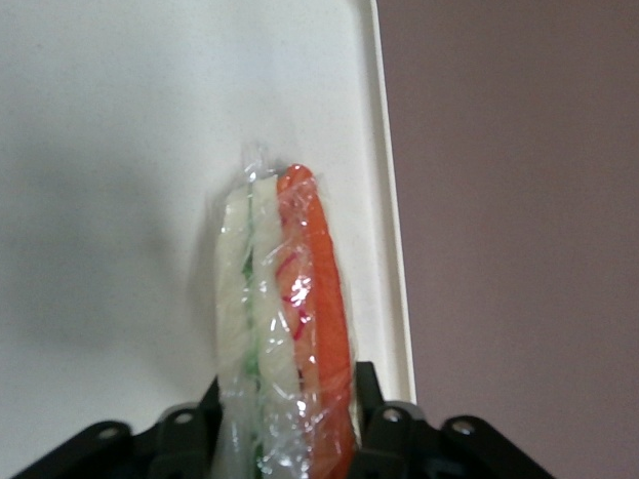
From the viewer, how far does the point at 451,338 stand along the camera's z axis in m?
0.234

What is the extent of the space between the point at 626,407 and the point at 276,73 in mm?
332

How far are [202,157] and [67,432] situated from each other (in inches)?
5.36

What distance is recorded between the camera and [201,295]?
0.622 feet

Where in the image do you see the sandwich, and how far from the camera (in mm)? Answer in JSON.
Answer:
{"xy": [286, 334], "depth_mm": 134}

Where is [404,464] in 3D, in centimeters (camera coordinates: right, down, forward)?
(1.7, 4.6, 7.9)

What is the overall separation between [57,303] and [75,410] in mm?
48

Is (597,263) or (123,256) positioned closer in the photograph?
(123,256)

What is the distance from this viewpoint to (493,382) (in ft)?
0.801

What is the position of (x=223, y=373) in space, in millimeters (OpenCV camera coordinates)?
(-32, 44, 130)

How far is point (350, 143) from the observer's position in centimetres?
21.3

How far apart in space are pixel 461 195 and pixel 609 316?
0.152 meters

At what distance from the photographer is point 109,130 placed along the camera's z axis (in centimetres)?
17.8

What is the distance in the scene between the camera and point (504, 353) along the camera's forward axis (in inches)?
9.71

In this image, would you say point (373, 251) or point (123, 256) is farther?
point (373, 251)

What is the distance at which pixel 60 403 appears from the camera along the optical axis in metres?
0.171

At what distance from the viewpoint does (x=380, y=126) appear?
0.217 meters

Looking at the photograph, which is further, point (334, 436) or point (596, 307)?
point (596, 307)
